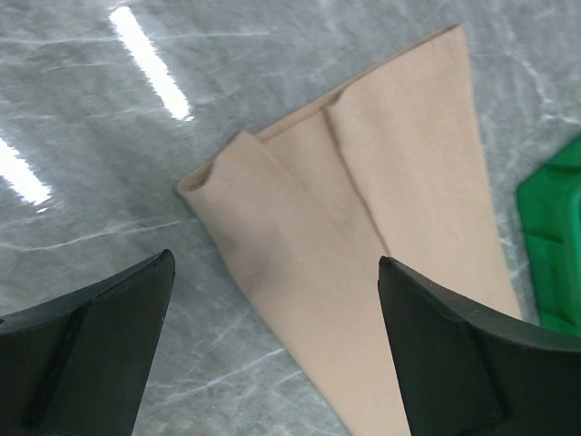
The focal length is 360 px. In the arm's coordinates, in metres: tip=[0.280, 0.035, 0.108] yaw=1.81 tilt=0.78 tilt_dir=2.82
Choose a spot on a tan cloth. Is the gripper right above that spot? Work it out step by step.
Tan cloth: at (372, 173)
Spot straight below the gripper: (212, 214)
Offset right in the picture: about 0.127 m
Offset up in the picture: about 0.023 m
Picture right, in the arm's axes = (cos(yaw), sin(yaw)) = (cos(1.81), sin(1.81)) = (-0.237, 0.972)
Picture up, in the arm's axes = (-sin(yaw), cos(yaw)) = (-0.972, -0.237)
Move = offset right * picture right + offset up * picture up = 0.127 * (-0.237, 0.972) + 0.023 * (-0.972, -0.237) = (-0.052, 0.118) m
Target = tip + move = (0.280, 0.035) + (-0.052, 0.118) = (0.228, 0.153) m
Distance to move = sqrt((-0.052)^2 + 0.118^2) = 0.129 m
Lined up (within 0.02 m)? 0.129 >= 0.02, so no
